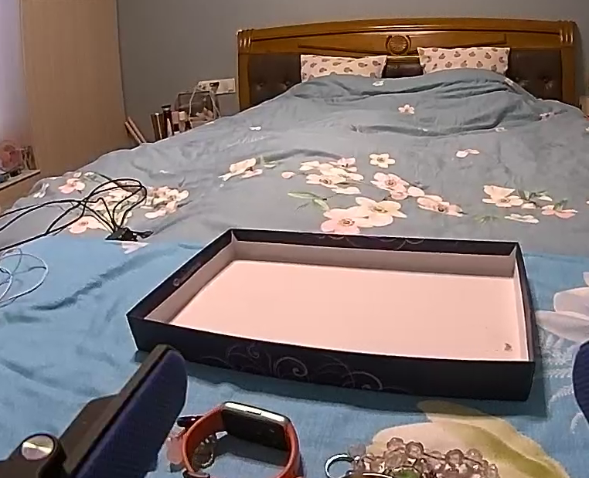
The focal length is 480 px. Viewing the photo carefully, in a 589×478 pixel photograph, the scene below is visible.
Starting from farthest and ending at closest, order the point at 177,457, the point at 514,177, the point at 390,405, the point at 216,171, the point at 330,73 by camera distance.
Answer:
the point at 330,73
the point at 216,171
the point at 514,177
the point at 390,405
the point at 177,457

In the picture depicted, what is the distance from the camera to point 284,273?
0.469m

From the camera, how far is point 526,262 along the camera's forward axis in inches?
16.82

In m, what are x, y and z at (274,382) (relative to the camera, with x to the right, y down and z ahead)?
(-0.016, 0.099, 0.318)

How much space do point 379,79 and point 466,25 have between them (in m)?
0.537

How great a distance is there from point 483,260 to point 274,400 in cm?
24.2

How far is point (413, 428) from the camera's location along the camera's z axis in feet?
0.852

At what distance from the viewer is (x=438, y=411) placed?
27.0cm

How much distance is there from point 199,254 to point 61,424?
8.77 inches

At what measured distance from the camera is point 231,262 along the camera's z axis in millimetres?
509

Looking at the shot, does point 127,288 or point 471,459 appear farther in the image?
point 127,288

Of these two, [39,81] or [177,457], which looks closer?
[177,457]

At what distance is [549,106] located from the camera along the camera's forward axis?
177.2cm

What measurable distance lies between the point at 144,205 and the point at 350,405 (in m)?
0.912

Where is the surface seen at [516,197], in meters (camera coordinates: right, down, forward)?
(0.460, -0.086, 0.910)

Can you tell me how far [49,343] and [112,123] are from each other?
292.5 cm

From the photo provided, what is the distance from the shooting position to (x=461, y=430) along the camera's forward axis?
25.1cm

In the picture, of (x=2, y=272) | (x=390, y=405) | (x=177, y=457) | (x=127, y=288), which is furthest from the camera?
(x=2, y=272)

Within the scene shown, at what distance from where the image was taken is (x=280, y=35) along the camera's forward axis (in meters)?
2.429

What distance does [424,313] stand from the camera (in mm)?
379

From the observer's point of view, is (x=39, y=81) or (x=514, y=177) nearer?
(x=514, y=177)

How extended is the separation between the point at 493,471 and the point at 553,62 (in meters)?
2.299

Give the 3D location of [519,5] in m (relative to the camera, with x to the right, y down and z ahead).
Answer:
(1.101, -1.189, 1.990)
